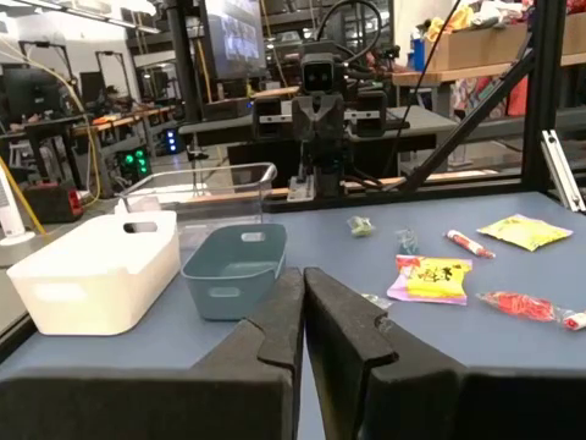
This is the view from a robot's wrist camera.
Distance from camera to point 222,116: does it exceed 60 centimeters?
Yes

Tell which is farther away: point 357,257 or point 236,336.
point 357,257

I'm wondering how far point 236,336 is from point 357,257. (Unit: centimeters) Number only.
48.6

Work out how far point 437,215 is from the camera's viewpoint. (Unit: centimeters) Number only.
66.1

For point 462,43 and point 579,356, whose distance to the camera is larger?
point 462,43

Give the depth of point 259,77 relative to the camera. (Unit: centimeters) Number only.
130.0

